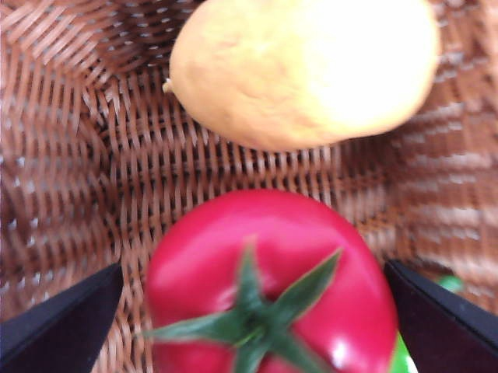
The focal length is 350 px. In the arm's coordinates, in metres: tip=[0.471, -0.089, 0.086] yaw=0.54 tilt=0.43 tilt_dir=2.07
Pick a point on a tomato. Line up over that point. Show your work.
Tomato: at (268, 288)
Where the gripper would land: (257, 271)
Offset right in the picture ≈ 0.002 m
Offset up in the picture ≈ -0.001 m
Picture right, in the arm's axes = (cos(yaw), sin(yaw)) = (cos(0.54), sin(0.54)) = (0.858, 0.514)
Picture up, in the arm's axes = (-sin(yaw), cos(yaw)) = (-0.514, 0.858)
Move = offset right · picture right + offset up · picture up = 0.002 · (0.858, 0.514) + (-0.001) · (-0.514, 0.858) = (0.002, 0.000) m
Goal = tip + move = (0.471, -0.089) + (0.002, 0.000) = (0.473, -0.089) m
Length of the move = √(0.002² + 0.000²) = 0.002 m
Lined up to begin with (within 0.02 m)? 0.002 < 0.02, so yes
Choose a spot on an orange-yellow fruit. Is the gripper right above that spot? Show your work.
Orange-yellow fruit: at (307, 65)
Where the gripper would land: (257, 271)
Offset right in the picture ≈ 0.014 m
Offset up in the picture ≈ 0.064 m
Picture right, in the arm's axes = (cos(yaw), sin(yaw)) = (cos(0.54), sin(0.54)) = (0.858, 0.514)
Picture up, in the arm's axes = (-sin(yaw), cos(yaw)) = (-0.514, 0.858)
Move = offset right · picture right + offset up · picture up = 0.014 · (0.858, 0.514) + 0.064 · (-0.514, 0.858) = (-0.021, 0.062) m
Goal = tip + move = (0.471, -0.089) + (-0.021, 0.062) = (0.450, -0.027) m
Length of the move = √((-0.021)² + 0.062²) = 0.065 m
Lined up (within 0.02 m)? 0.065 ≥ 0.02, so no
